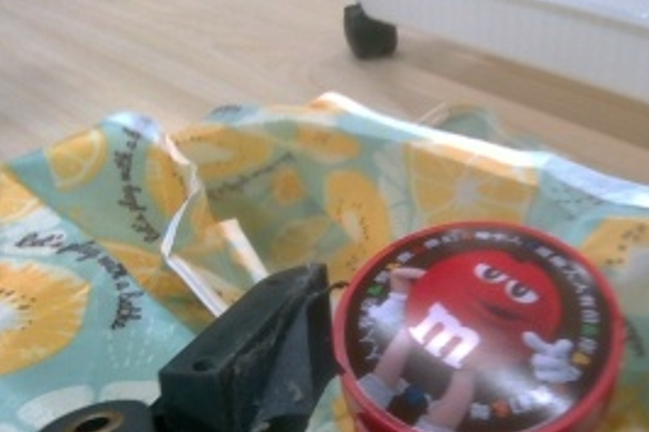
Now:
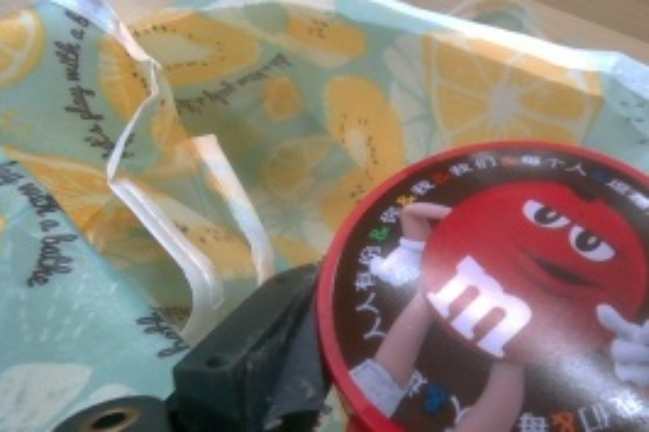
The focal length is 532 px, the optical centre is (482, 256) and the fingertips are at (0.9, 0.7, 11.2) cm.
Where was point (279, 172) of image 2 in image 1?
[285, 247]
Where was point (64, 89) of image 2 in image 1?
[118, 187]
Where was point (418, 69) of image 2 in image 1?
[400, 167]
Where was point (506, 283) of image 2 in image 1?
[462, 320]
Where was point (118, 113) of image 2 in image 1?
[157, 204]
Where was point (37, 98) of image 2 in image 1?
[98, 195]
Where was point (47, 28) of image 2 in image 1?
[109, 141]
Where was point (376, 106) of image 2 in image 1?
[367, 194]
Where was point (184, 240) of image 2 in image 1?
[220, 301]
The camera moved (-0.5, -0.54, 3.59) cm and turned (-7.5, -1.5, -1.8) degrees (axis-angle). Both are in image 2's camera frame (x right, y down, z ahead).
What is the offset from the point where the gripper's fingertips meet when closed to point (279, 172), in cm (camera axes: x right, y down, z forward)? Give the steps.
Match in image 1: (285, 247)
Lens distortion: small
Without the rotation = (285, 247) rotated by (7.5, 1.5, 1.8) degrees = (300, 171)
Disparity in x = 300 - 279 = 21 px
Pixels from centre = 300 - 482 = -182 px
Depth = (focal length * move right - pixels from centre * move ahead) / disparity = (532 * (-0.5) - (-182) * 3.59) / 21 = (-266 - (-653.38)) / 21 = 387.38 / 21 = 18.4 cm
Right of the camera = (x - centre x) * depth / focal length = (279 - 482) * 18.4 / 532 = -7.0 cm
Down from the camera = (y - centre y) * depth / focal length = (172 - 256) * 18.4 / 532 = -2.9 cm
Offset = (right, down, depth) - fingertips = (-7.0, -2.9, 18.4) - (0.9, 0.7, 11.2) = (-7.9, -3.6, 7.2) cm
Would the fingertips close on that exact spot? no
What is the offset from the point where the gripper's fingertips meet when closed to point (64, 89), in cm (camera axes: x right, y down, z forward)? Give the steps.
Match in image 1: (118, 187)
Lens distortion: small
Without the rotation = (118, 187) rotated by (7.5, 1.5, 1.8) degrees = (132, 105)
Disparity in x = 132 - 64 = 68 px
Pixels from centre = 132 - 482 = -350 px
Depth = (focal length * move right - pixels from centre * move ahead) / disparity = (532 * (-0.5) - (-350) * 3.59) / 68 = (-266 - (-1256.5)) / 68 = 990.5 / 68 = 14.6 cm
Right of the camera = (x - centre x) * depth / focal length = (64 - 482) * 14.6 / 532 = -11.5 cm
Down from the camera = (y - centre y) * depth / focal length = (89 - 256) * 14.6 / 532 = -4.6 cm
Offset = (right, down, depth) - fingertips = (-11.5, -4.6, 14.6) - (0.9, 0.7, 11.2) = (-12.4, -5.3, 3.4) cm
Would the fingertips close on that exact spot? no
